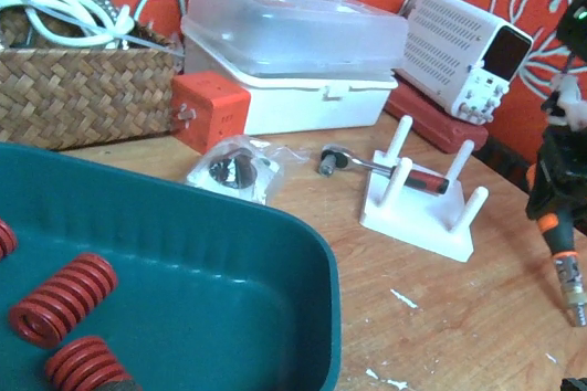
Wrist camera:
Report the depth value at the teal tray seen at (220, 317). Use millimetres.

Maybe 289 millimetres.

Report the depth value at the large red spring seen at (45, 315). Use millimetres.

Maybe 220 millimetres.

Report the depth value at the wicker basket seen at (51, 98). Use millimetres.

Maybe 328 millimetres.

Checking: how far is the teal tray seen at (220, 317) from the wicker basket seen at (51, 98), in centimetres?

My estimate is 21.9 centimetres.

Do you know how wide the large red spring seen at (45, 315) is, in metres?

It's about 0.028 metres across.

